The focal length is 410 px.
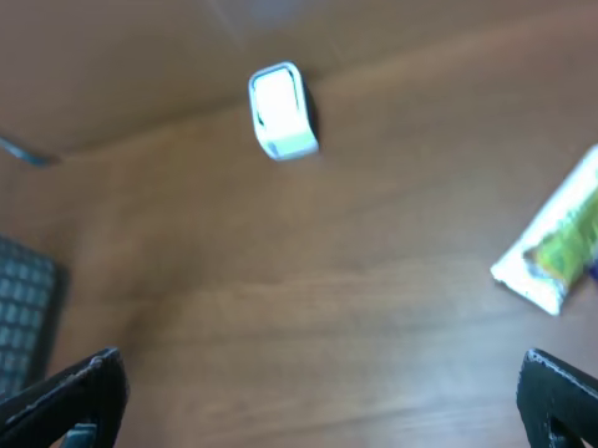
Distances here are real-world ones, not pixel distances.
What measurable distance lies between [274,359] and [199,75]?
0.524 metres

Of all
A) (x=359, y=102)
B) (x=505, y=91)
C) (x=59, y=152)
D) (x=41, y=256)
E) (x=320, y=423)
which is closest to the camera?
(x=320, y=423)

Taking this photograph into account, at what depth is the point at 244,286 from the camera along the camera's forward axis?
0.619 meters

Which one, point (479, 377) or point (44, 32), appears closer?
point (479, 377)

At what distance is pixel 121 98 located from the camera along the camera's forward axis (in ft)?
2.725

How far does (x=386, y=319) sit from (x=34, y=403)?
470mm

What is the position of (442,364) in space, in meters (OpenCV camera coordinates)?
(0.165, 0.161, 0.455)

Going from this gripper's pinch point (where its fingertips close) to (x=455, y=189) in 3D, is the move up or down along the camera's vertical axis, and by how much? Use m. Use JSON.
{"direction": "up", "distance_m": 0.080}

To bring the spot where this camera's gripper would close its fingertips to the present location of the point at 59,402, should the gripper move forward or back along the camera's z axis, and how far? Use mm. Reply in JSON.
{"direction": "back", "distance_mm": 21}

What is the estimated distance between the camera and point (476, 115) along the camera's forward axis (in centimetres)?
56.2

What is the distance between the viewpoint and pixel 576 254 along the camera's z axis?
368 mm

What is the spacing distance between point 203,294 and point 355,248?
0.839ft

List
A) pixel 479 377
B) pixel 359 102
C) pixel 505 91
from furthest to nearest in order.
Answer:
pixel 359 102 → pixel 505 91 → pixel 479 377

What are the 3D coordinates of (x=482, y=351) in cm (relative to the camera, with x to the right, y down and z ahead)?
(20.6, 14.3, 44.1)

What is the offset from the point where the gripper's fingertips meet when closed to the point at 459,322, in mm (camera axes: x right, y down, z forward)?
(183, 82, 370)

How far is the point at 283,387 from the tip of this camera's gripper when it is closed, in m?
0.470

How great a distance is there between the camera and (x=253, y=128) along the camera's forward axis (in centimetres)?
75.1

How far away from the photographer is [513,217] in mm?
484

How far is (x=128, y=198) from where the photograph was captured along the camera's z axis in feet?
2.713

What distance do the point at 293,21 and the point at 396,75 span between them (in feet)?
0.612

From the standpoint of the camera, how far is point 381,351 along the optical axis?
19.33 inches

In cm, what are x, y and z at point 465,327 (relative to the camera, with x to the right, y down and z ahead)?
(19.4, 12.1, 45.9)

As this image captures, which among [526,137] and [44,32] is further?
[44,32]

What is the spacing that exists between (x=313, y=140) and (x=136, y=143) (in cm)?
44.8

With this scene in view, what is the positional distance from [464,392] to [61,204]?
35.15 inches

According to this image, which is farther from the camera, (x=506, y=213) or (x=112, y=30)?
(x=112, y=30)

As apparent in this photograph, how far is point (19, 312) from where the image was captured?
2.257 ft
